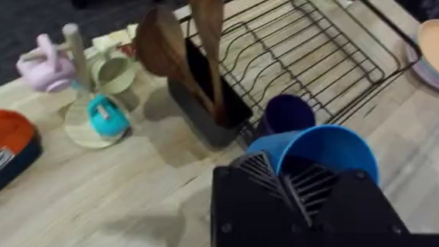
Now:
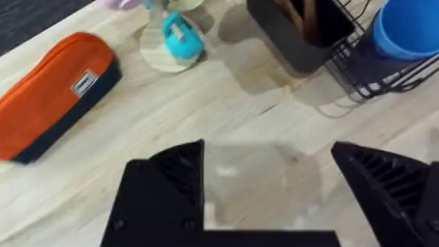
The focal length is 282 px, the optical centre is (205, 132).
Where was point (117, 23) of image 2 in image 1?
[42, 100]
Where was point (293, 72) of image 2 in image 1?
[209, 146]
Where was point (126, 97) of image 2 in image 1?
[46, 173]
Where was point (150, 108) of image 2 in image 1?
[72, 184]
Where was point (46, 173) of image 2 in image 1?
out of view
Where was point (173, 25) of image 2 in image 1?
[98, 106]
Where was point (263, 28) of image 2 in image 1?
[182, 109]
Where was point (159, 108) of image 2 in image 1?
[82, 183]
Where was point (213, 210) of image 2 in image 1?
out of view
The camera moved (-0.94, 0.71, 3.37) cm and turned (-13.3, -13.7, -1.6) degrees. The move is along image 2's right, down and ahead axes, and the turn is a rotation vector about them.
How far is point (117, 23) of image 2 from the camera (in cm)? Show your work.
Same point in image 1: (42, 100)
Lens distortion: small
Corrected for the turn = (42, 100) rotated by (13.3, 13.7, 1.6) degrees = (118, 34)
Disparity in y = 34 − 23 = 11 px
Pixels from centre = 34 − 132 = -98 px
Depth = (focal length × move down − pixels from centre × move ahead) ÷ disparity = (282 × 0.71 − (-98) × 3.37) ÷ 11 = (200.22 − (-330.26)) ÷ 11 = 530.48 ÷ 11 = 48.2 cm
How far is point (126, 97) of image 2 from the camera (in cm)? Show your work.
Same point in image 1: (46, 173)
Lens distortion: small
Corrected for the turn = (46, 173) rotated by (13.3, 13.7, 1.6) degrees = (126, 103)
Disparity in y = 103 − 97 = 6 px, too small to triangulate
Depth ≈ 44.7 cm
